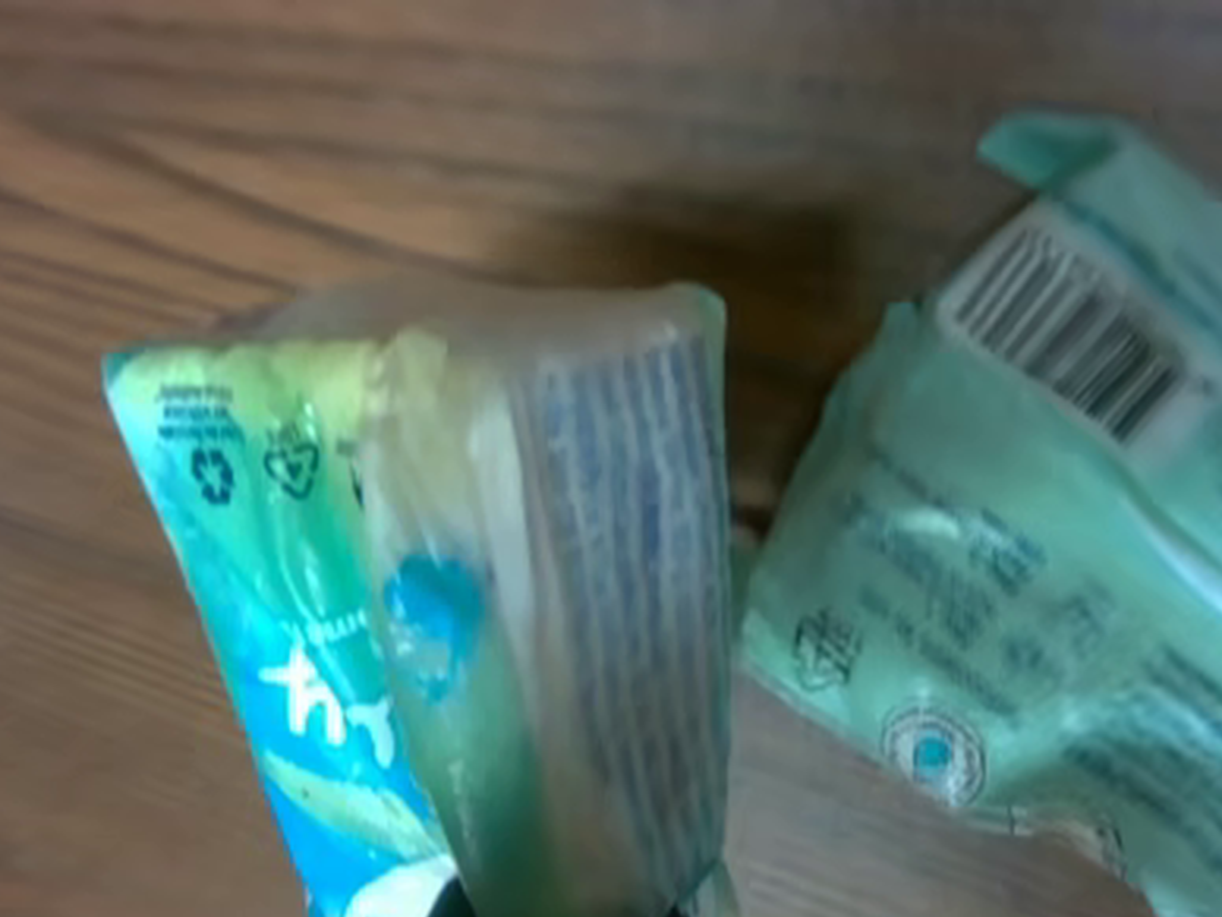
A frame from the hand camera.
> Cropping away the half of the image with the small teal packet seen at (1170,594), which half would be kept, right or left?
left
> In pixel coordinates where y counts downward from the top row, which of the black barcode seen at (1044,313) or the small teal packet seen at (1170,594) has the smaller y value?
the black barcode
